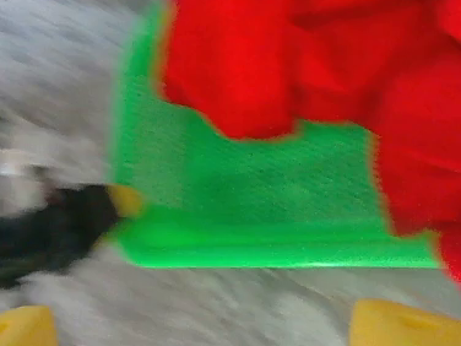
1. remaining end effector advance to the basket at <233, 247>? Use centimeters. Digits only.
22.9
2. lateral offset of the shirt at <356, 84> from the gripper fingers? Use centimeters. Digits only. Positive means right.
12.0
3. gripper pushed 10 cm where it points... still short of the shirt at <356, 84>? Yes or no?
yes
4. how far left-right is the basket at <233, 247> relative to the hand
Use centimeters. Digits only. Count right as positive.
2.7
